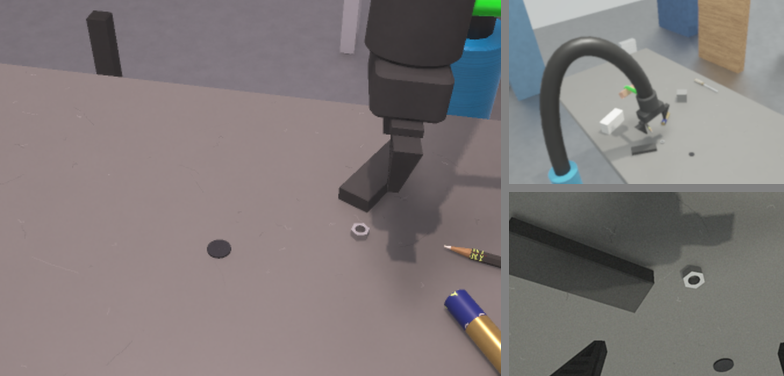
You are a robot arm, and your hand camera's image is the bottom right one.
**Which one's nearer to the gripper jaws — the nut @ <695, 280> or the coin @ <723, 365>?**
the nut

**Would moving the gripper 20 millimetres in its pointing direction leave it still before the block @ <570, 266>? Yes or no?**
yes

**Does the end effector have to travel left to line up with the block @ <570, 266>? Yes or no?**
yes

